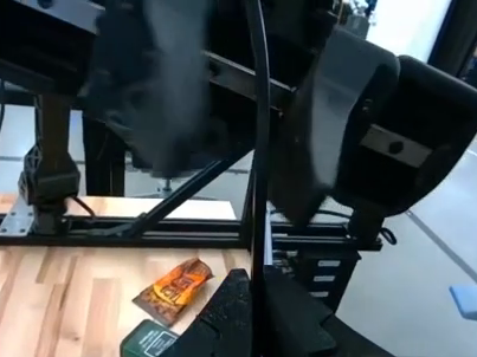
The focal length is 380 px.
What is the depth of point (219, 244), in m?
0.724
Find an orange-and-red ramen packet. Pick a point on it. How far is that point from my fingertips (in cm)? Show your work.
Where the fingertips would meet: pixel (248, 283), depth ≈ 11.0 cm
Orange-and-red ramen packet: pixel (166, 297), depth ≈ 58.1 cm
Forward = object depth − fingertip depth = 58.1 − 11.0 = 47.1 cm
Right of the fingertips ≈ -8.0 cm
Down from the fingertips ≈ 10.4 cm
Distance = √(forward² + right² + down²) = √(47.1² + (-8.0)² + 10.4²) = 48.9 cm
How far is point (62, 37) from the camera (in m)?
0.134
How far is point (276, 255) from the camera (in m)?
0.757
